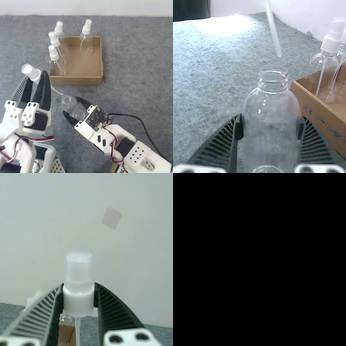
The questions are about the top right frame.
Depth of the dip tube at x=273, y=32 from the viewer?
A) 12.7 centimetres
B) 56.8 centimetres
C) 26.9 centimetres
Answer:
B
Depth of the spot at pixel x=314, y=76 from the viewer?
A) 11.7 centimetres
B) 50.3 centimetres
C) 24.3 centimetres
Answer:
C
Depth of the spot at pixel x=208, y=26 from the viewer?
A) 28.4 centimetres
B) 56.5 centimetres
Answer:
B
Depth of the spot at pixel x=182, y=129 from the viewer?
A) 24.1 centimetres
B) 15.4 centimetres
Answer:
A
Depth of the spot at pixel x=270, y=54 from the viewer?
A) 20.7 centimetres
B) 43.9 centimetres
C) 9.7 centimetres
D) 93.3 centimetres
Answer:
B
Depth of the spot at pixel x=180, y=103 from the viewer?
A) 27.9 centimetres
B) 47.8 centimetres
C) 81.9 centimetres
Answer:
A
